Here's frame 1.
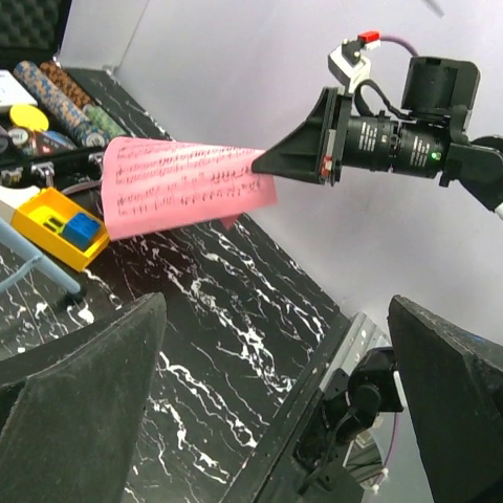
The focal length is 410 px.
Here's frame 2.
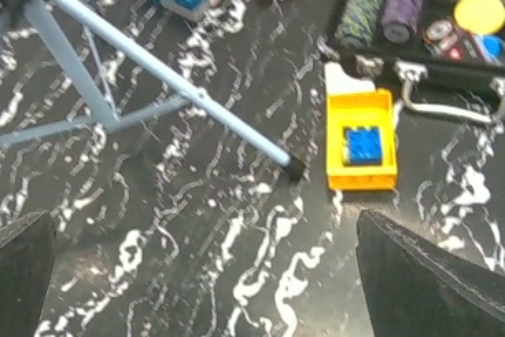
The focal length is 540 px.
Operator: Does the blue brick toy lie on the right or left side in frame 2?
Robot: Right
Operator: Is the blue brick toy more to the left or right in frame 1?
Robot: Left
